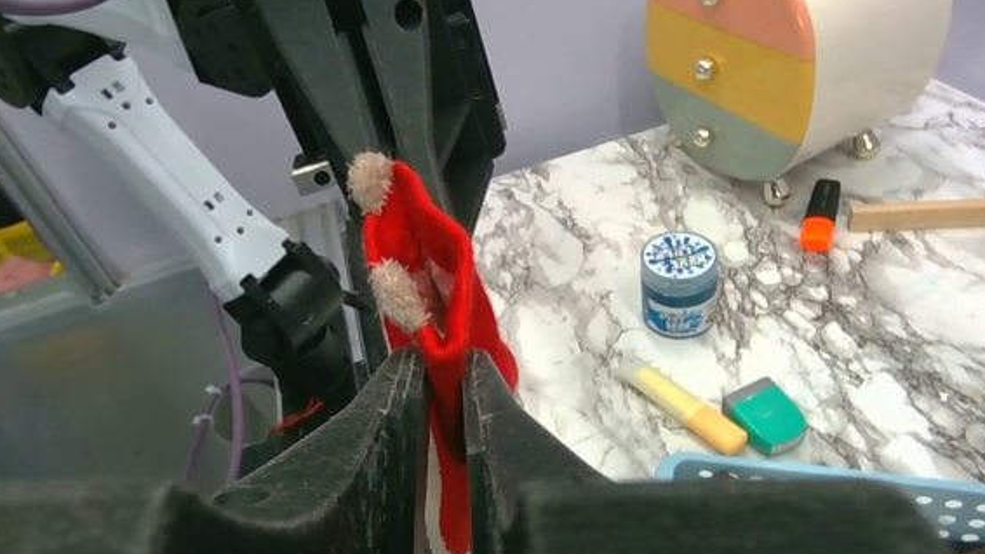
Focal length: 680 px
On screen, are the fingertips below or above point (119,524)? above
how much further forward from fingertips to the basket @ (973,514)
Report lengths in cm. 6.0cm
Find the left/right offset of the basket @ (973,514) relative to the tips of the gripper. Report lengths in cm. 29.1cm to the right
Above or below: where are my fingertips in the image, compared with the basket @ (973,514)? above
